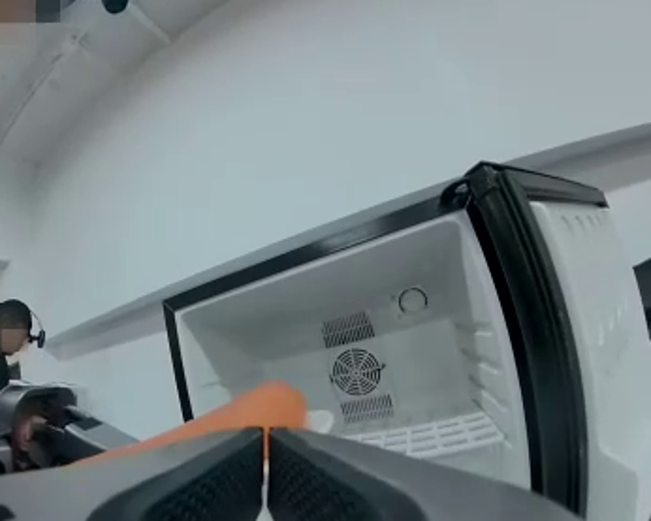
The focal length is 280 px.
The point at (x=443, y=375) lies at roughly 46.6 cm from the camera.
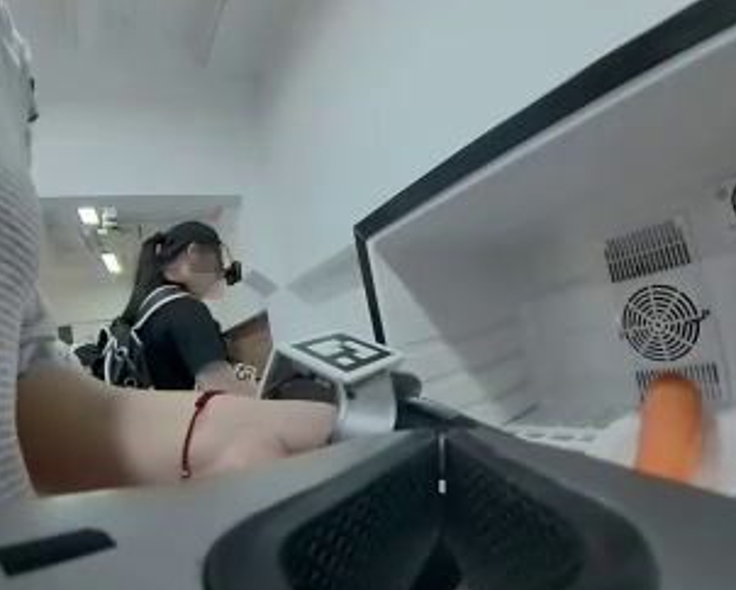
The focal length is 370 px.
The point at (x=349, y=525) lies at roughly 7.8 cm from the camera.
